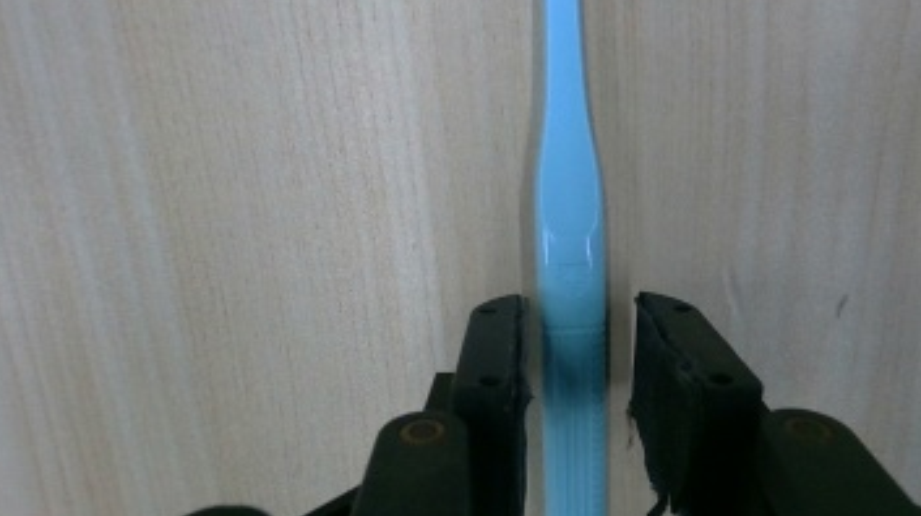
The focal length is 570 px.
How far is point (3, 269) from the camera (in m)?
0.111
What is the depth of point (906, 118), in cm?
10.5
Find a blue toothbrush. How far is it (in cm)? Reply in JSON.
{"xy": [570, 248], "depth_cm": 10.1}
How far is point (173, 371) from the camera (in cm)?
11.6
